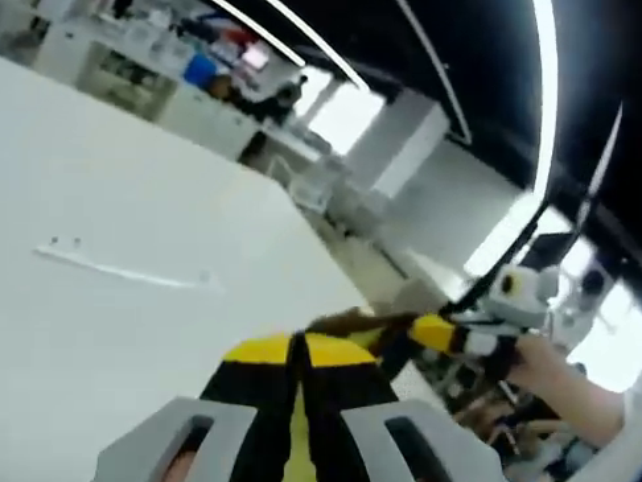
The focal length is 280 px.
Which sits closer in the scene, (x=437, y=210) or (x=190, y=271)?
(x=190, y=271)

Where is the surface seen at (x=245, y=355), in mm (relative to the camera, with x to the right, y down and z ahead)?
(-25, 40, 89)

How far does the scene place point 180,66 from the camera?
1.640 meters

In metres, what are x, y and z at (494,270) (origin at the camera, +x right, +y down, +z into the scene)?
(0.520, 0.098, 0.722)

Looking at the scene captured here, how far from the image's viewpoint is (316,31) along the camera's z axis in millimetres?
4289

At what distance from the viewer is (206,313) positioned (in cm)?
34.3

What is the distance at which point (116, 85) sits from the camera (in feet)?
8.369

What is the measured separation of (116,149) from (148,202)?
0.180m

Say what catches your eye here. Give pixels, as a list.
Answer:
- white table (20, 329)

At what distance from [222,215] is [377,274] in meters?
3.632

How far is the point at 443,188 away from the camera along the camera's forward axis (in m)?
4.623

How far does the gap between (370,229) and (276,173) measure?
1.573m

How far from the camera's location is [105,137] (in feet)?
1.464

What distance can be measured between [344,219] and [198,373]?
130.62 inches

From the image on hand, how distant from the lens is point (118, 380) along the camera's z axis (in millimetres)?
185

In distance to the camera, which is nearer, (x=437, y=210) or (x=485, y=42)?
(x=485, y=42)

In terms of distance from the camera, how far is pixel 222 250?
487 mm

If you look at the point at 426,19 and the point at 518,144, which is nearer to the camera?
the point at 426,19
